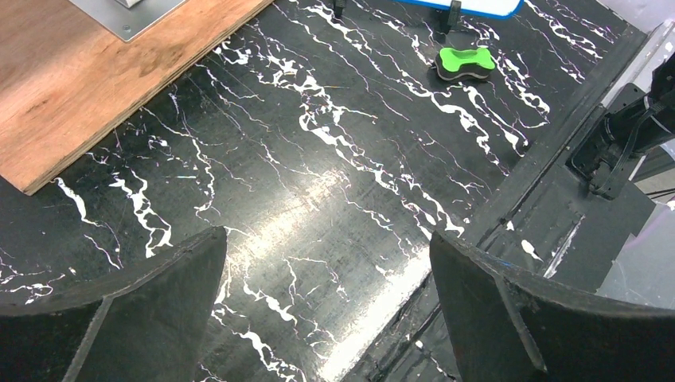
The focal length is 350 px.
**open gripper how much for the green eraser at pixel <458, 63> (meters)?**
0.031

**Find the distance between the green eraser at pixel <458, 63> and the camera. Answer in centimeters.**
42.6

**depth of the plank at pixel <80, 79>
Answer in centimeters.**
34.1

